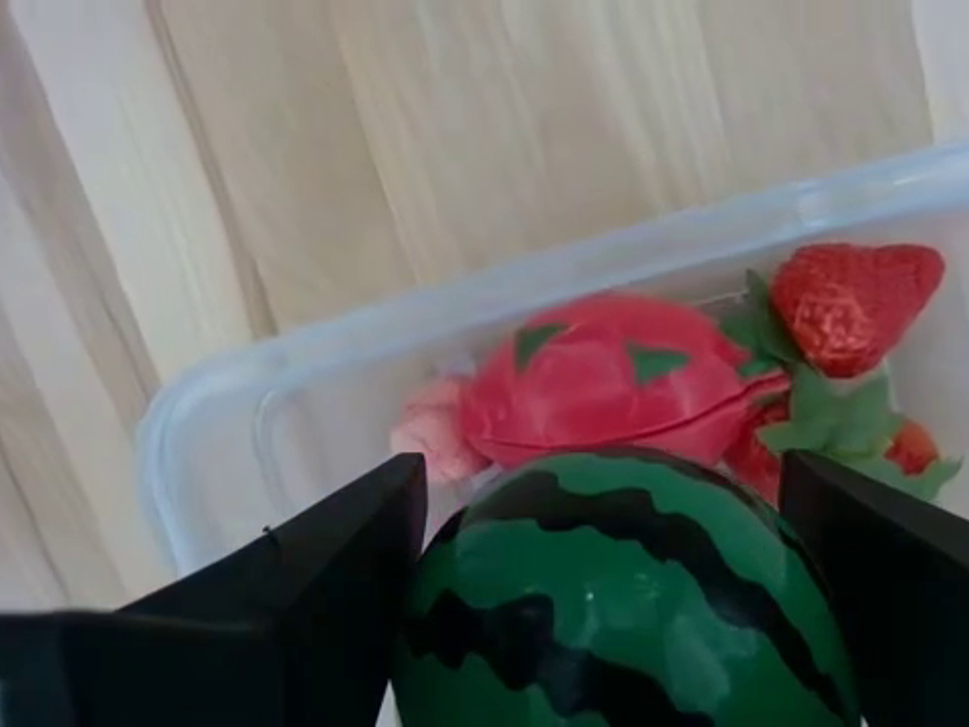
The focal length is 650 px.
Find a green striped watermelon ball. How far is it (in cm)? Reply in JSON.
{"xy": [620, 604], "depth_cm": 6.8}
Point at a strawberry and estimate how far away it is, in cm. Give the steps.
Position in the image: (852, 291)
Endpoints: (800, 348), (893, 244)
Size in the image = √((893 - 800)² + (348 - 244)²) = 140 px
Real size ≈ 3.1 cm
Distance from the camera = focal length × real size / size in the image = 650 × 3.1 / 140 = 14.4 cm
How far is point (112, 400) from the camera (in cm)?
21.6
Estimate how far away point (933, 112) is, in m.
0.158
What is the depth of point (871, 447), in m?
0.140
